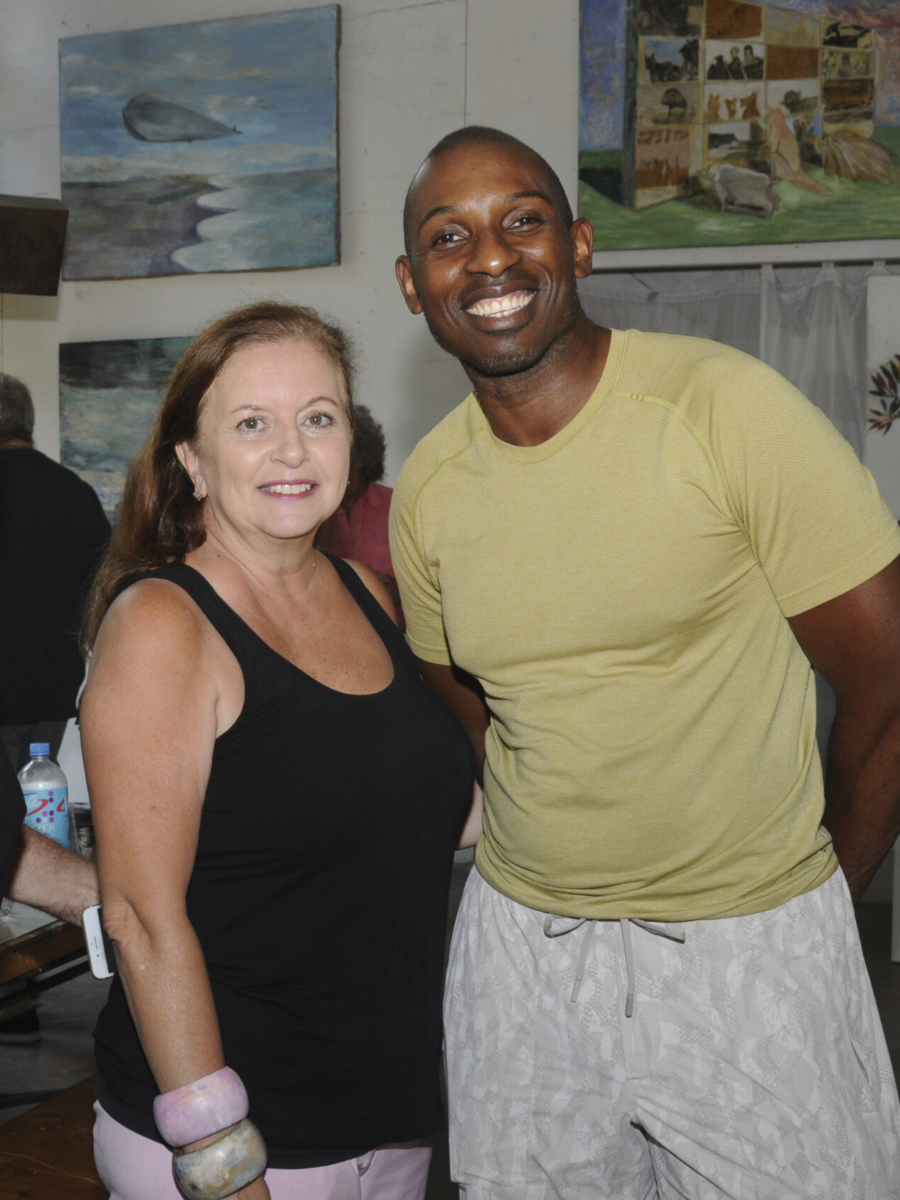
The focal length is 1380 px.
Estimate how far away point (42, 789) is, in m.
2.85
